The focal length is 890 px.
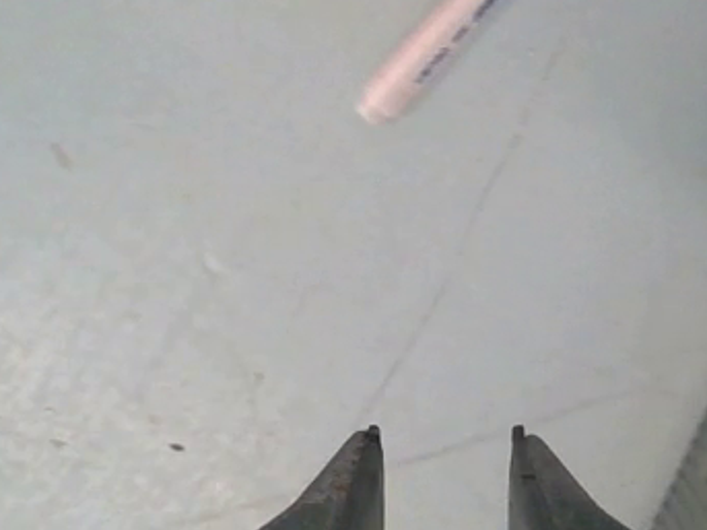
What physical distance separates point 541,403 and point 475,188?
0.066m

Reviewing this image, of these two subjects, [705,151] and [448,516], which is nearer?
[705,151]

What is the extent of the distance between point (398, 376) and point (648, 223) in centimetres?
8.6

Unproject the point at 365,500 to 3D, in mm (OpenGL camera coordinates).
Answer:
(2, -31, -114)

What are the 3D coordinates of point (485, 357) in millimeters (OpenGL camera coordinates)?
(40, -28, -261)

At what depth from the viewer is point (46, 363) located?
0.288 metres

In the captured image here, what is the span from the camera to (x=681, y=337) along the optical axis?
0.818 feet

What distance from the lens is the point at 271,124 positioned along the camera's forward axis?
0.882 feet

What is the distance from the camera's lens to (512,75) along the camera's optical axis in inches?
10.01

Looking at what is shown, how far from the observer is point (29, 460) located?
0.292 metres

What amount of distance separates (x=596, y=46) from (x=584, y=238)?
53mm

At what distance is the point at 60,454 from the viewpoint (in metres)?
0.290

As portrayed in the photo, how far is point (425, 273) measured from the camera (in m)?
0.263

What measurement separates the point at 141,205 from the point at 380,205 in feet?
0.238

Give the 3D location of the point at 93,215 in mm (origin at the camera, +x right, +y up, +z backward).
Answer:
(-77, 14, -281)

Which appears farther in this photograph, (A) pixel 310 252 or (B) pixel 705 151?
(A) pixel 310 252

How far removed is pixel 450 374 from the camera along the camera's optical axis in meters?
0.263

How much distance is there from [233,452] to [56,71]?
126mm

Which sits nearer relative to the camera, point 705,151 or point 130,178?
point 705,151

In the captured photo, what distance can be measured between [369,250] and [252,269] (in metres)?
0.036

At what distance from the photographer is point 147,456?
0.284 metres
